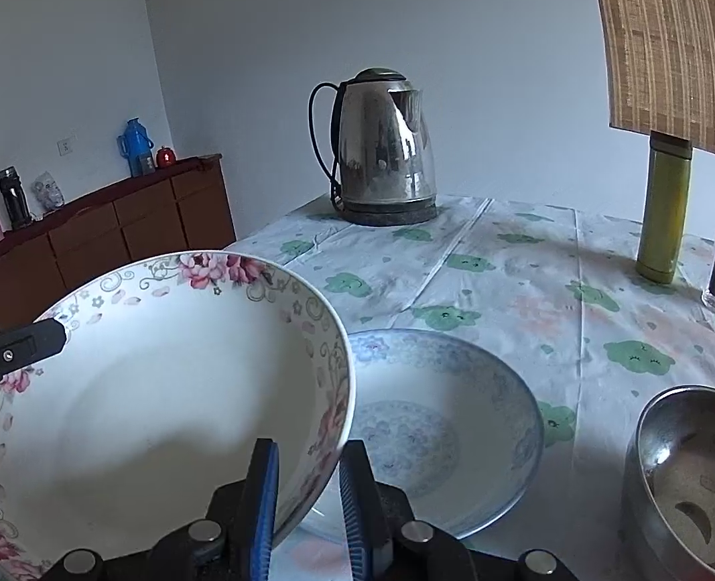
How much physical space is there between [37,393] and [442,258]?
1.467ft

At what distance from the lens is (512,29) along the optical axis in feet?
4.628

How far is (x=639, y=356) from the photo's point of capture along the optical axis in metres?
0.300

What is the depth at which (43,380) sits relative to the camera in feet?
0.510

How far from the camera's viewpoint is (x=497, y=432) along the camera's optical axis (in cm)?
23.3

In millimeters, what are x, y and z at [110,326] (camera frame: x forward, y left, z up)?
(187, 129, -16)

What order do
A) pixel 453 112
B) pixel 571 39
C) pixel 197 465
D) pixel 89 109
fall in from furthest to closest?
pixel 89 109 > pixel 453 112 > pixel 571 39 > pixel 197 465

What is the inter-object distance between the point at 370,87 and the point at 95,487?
0.612 m

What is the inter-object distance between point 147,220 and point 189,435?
216.0 cm

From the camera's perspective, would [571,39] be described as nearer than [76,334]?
No

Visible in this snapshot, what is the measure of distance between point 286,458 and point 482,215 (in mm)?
606

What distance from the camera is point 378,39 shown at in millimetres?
1687

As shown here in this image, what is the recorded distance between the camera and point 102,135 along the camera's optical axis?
6.703 feet

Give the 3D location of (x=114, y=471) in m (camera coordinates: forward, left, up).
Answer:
(0.138, 0.101, -0.074)

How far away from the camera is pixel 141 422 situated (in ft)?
0.516

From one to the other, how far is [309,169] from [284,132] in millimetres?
262

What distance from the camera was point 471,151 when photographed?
69.29 inches

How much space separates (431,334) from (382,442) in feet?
0.299

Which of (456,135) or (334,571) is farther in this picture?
(456,135)

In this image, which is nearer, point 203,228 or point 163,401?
point 163,401

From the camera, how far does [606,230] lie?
0.596 meters

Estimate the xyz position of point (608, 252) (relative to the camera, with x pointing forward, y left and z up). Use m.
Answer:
(0.510, -0.361, 0.065)

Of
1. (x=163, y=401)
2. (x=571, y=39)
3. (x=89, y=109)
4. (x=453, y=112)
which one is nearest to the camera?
(x=163, y=401)
